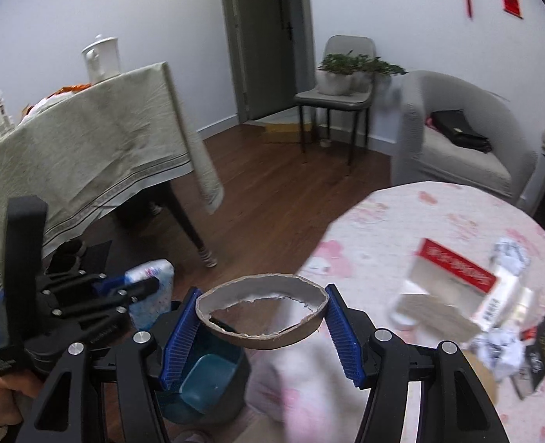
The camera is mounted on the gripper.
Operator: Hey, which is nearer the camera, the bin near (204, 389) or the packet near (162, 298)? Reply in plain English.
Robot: It's the packet.
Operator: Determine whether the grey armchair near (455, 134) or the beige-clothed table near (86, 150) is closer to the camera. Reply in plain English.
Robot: The beige-clothed table is closer to the camera.
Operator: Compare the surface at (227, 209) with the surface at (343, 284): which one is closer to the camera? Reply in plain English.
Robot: The surface at (343, 284) is closest.
